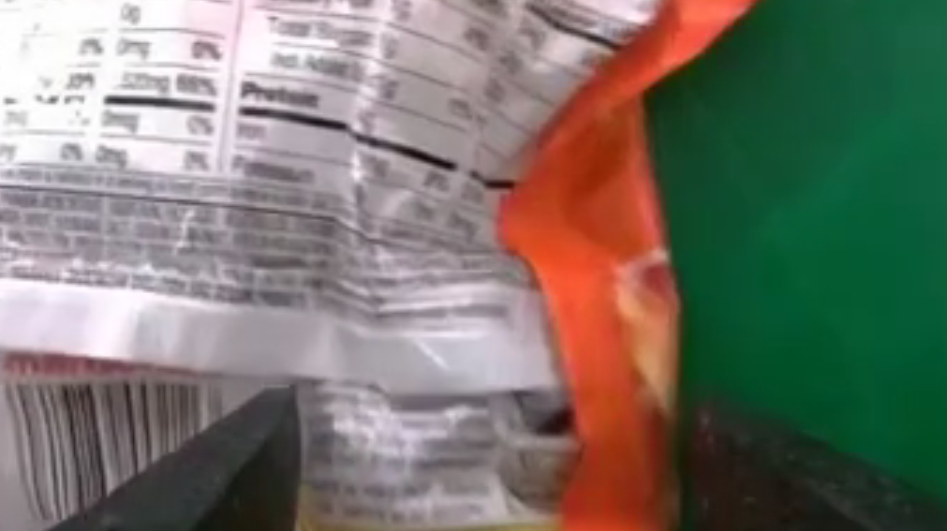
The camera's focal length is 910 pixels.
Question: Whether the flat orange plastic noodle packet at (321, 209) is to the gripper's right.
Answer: No.

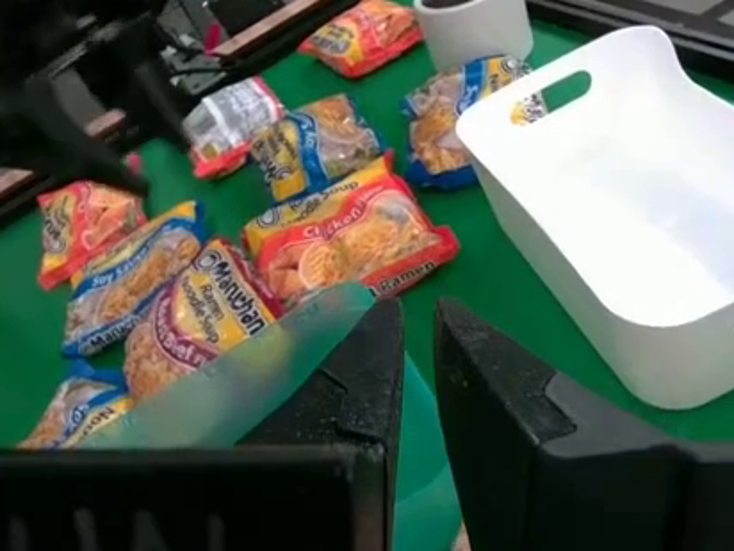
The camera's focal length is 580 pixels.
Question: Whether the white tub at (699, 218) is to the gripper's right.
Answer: Yes.

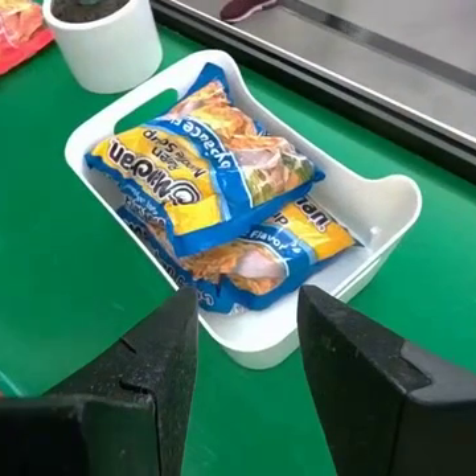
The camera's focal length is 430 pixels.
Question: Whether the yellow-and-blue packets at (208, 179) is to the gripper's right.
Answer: No.

